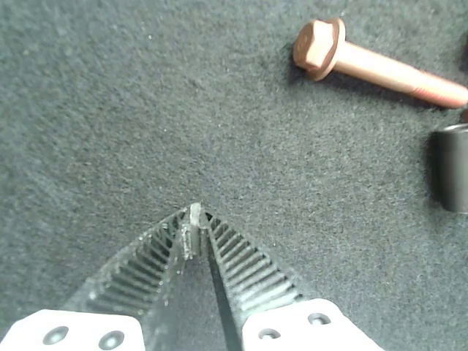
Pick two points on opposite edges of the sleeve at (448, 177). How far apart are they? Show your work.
True size ≈ 4.1 cm
Endpoints: (448, 126), (448, 210)
Apparent size = 210 − 126 = 84 px
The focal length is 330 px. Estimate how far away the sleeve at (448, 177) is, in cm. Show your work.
Depth = focal length × true size ÷ apparent size = 330 × 4.1 ÷ 84 = 16.1 cm
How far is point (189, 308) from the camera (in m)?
0.159
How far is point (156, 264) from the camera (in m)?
0.095
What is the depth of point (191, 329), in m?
0.161
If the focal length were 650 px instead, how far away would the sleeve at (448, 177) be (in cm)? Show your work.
Depth = focal length × true size ÷ apparent size = 650 × 4.1 ÷ 84 = 31.7 cm
